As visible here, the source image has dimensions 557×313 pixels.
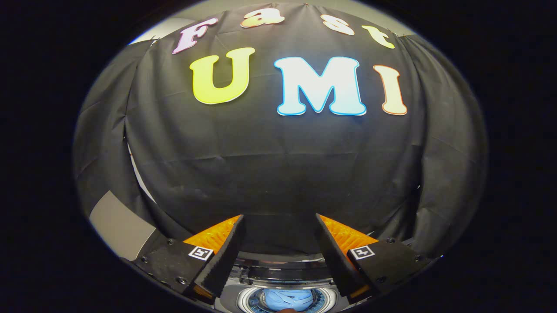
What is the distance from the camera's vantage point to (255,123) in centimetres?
55.4

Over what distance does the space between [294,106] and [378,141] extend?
1.322 feet

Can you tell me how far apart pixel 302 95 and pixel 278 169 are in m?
0.367

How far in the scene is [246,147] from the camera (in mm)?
592

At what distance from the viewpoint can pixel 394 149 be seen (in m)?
0.510

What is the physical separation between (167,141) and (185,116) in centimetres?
19.4

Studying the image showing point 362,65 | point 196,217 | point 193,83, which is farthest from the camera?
point 196,217

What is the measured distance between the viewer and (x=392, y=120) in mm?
459

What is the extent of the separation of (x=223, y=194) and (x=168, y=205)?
52.5 cm

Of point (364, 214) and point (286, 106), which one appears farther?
point (364, 214)

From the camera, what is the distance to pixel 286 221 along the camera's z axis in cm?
72.5

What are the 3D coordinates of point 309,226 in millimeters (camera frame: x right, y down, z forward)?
(159, 463, 733)

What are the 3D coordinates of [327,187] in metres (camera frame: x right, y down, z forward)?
(0.211, 0.151, 0.617)

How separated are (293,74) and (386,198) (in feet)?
2.904

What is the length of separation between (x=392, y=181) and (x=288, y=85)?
0.760 metres

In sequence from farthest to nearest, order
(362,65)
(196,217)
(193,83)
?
(196,217) → (193,83) → (362,65)

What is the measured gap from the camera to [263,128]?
0.558 meters

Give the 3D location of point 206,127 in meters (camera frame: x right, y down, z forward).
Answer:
(-0.344, -0.164, 0.559)

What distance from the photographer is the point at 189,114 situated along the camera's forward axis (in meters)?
0.524

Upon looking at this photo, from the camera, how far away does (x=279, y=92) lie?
49.9 centimetres

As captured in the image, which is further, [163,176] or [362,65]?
[163,176]

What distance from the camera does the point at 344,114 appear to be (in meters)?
0.485

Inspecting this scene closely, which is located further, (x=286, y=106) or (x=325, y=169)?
(x=325, y=169)
